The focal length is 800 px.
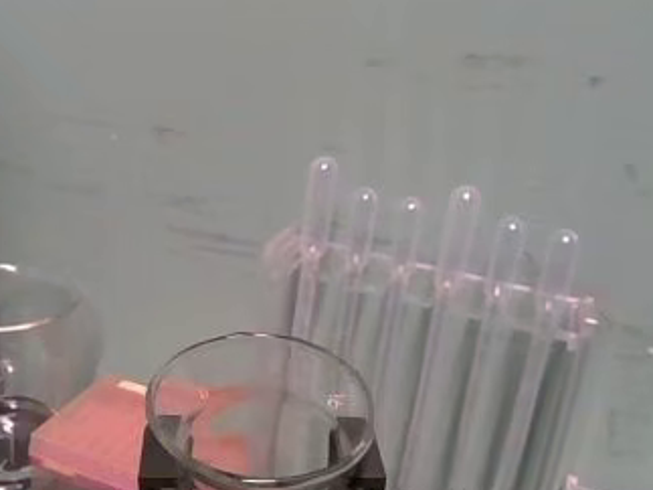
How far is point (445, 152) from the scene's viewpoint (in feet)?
1.399

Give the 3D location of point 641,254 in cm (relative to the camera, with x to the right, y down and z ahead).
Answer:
(15.5, 0.4, 41.8)

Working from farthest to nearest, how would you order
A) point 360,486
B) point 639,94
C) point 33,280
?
point 33,280
point 639,94
point 360,486

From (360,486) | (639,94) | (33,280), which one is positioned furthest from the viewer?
(33,280)

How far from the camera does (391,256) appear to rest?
0.435 metres

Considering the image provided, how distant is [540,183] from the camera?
419mm

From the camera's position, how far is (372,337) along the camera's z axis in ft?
1.524

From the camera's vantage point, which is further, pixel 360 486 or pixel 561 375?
pixel 561 375

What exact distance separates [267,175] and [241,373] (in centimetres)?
29.7

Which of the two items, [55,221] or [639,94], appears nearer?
[639,94]

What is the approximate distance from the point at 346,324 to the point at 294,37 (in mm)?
164

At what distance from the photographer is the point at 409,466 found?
0.482 metres

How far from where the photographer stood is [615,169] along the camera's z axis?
0.408 m

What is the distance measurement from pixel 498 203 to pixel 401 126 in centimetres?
6.4

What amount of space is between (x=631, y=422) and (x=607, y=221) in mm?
111

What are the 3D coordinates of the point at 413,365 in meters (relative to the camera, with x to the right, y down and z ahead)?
(0.048, 0.067, 0.464)

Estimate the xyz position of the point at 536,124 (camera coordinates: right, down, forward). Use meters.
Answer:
(0.104, -0.061, 0.411)

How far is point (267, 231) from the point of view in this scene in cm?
46.8

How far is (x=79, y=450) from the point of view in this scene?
439mm

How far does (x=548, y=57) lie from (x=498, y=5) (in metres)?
0.035

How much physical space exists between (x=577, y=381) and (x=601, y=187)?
0.099 metres

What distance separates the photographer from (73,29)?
0.460m
